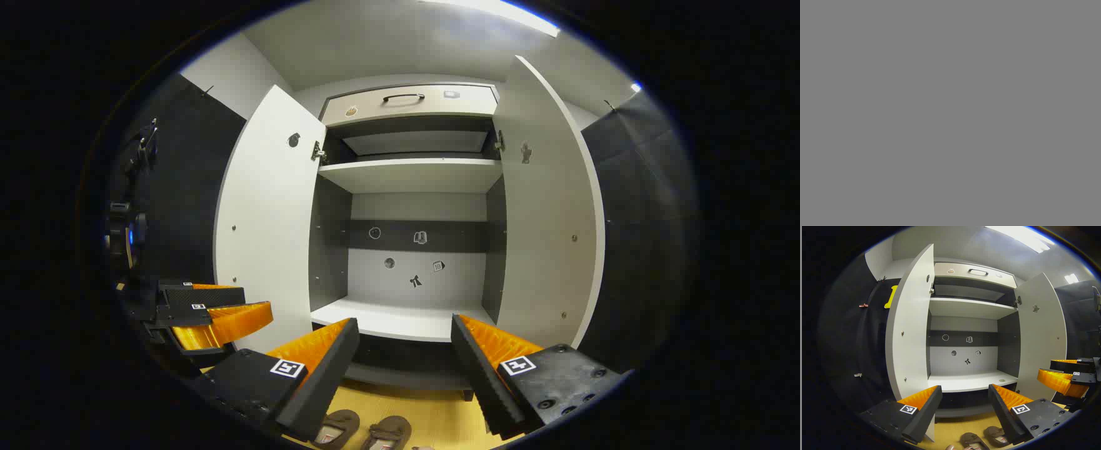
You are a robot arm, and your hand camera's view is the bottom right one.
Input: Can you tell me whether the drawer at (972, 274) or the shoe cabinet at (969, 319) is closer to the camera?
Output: The drawer is closer to the camera.
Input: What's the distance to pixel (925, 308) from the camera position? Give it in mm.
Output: It's roughly 370mm from the lens.
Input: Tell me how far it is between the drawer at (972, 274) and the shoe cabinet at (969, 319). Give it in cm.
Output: Straight line: 36.4cm.
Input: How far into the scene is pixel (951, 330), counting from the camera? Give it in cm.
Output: I'd estimate 68.6cm.
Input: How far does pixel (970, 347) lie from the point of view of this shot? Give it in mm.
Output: Depth: 674mm.
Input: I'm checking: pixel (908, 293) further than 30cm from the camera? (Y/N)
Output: N
